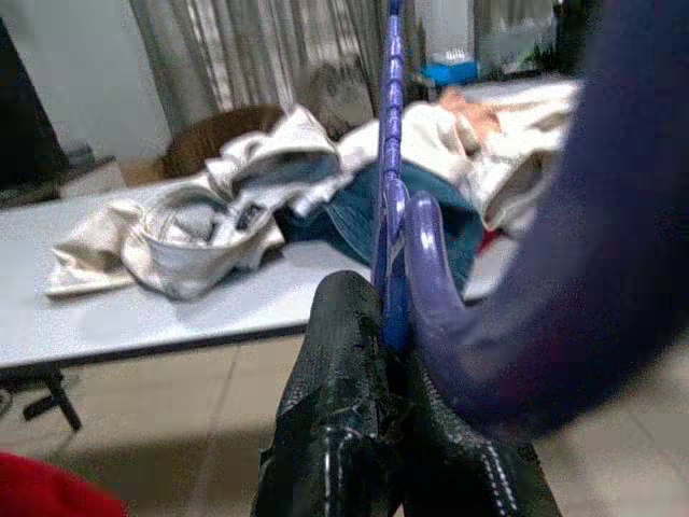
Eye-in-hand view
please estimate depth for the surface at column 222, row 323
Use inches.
16.2 inches.
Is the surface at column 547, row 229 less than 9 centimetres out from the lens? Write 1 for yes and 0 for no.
1
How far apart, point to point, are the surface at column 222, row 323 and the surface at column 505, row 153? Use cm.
32.6 centimetres.
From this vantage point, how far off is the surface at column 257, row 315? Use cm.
41.7 centimetres.
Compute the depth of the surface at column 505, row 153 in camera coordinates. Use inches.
17.3 inches.
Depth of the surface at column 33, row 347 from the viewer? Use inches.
16.9 inches.
